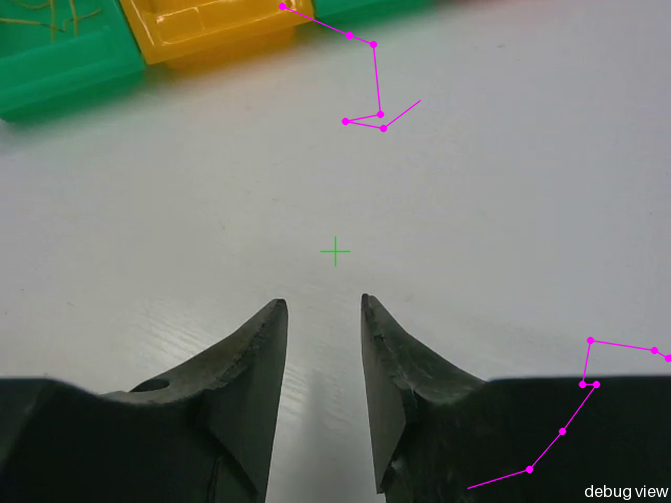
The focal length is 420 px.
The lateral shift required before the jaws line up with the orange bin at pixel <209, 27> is 8 centimeters to the left.
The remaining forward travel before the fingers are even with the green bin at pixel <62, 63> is 18 centimeters.
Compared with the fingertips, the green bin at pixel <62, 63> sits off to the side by 17 centimeters to the left.
